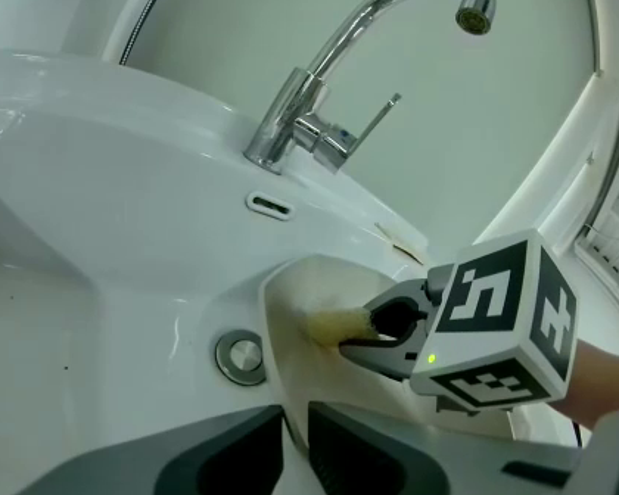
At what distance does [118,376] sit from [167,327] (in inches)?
2.52

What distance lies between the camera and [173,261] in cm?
18.8

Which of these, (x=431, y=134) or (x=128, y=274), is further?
(x=431, y=134)

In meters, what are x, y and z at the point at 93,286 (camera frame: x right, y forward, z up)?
(-0.185, 0.142, -0.024)

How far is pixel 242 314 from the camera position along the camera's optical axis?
24.3cm

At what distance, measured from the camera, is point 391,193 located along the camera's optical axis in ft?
2.13

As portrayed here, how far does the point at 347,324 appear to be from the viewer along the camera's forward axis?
22.2cm

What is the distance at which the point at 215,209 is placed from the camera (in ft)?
0.63

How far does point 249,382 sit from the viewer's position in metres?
0.18

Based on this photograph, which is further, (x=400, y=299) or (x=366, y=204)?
(x=366, y=204)

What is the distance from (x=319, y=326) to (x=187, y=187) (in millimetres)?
196

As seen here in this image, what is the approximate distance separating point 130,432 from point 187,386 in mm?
60

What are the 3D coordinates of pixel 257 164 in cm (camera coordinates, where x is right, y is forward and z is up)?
(-5.4, 23.1, 8.9)

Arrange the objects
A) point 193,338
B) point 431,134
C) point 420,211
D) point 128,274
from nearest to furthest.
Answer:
point 128,274
point 193,338
point 431,134
point 420,211

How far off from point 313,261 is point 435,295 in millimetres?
148

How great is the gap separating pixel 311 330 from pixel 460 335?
0.18m

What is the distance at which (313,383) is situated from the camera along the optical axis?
0.20 m

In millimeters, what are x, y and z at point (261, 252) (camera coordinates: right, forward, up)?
(-51, 236, -5)

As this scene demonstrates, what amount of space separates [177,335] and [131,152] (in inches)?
6.33

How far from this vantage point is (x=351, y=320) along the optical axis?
0.728 feet

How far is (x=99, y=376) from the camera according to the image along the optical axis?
0.347 ft

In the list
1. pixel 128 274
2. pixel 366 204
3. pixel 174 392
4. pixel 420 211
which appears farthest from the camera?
pixel 420 211

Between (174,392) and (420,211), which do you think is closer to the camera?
(174,392)
